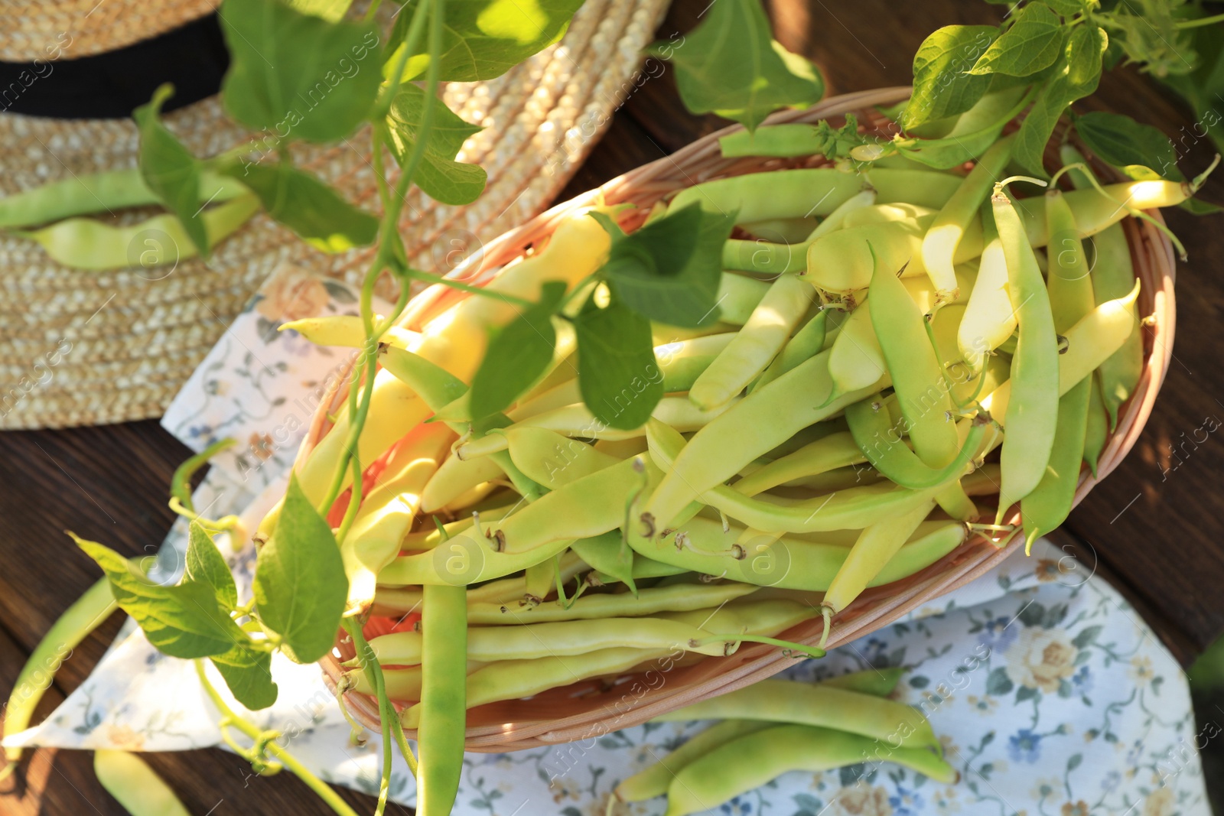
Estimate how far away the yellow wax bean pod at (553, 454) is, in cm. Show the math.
Endpoints: (504, 428), (609, 466)
Physical size ≈ 5.6 cm
Apparent size = sqrt((609 - 504)^2 + (466 - 428)^2) = 112 px
Focal length ≈ 880 px
Depth = focal length * physical size / apparent size = 880 * 5.6 / 112 = 44.0 cm
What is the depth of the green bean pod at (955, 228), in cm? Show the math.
Endpoints: (1013, 134), (946, 303)
Physical size ≈ 9.5 cm
Apparent size = sqrt((1013 - 946)^2 + (303 - 134)^2) = 182 px
Depth = focal length * physical size / apparent size = 880 * 9.5 / 182 = 45.9 cm
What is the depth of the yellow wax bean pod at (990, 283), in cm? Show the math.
Endpoints: (990, 206), (962, 355)
Physical size ≈ 7.4 cm
Apparent size = sqrt((990 - 962)^2 + (355 - 206)^2) = 152 px
Depth = focal length * physical size / apparent size = 880 * 7.4 / 152 = 42.8 cm
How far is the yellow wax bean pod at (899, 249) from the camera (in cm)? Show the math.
Endpoints: (802, 275), (982, 238)
Physical size ≈ 9.0 cm
Apparent size = sqrt((982 - 802)^2 + (275 - 238)^2) = 184 px
Depth = focal length * physical size / apparent size = 880 * 9.0 / 184 = 43.0 cm
